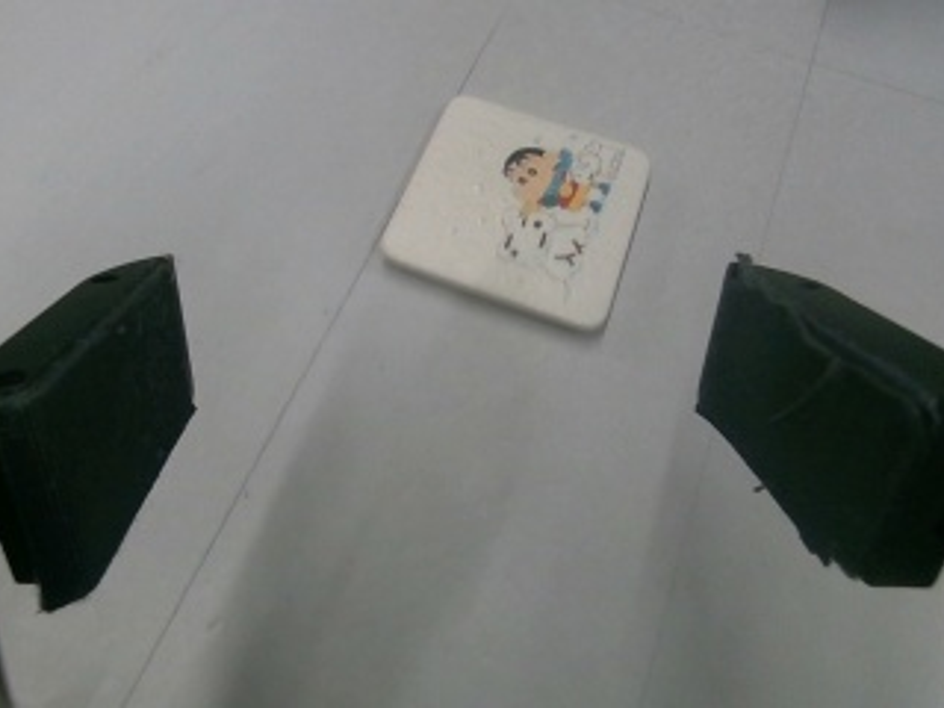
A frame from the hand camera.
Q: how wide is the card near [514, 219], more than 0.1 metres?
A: No
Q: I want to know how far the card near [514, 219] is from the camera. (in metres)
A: Approximately 0.166 metres
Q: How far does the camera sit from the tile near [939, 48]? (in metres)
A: Approximately 0.195 metres
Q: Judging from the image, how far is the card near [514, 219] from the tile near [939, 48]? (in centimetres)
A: Approximately 15.1 centimetres
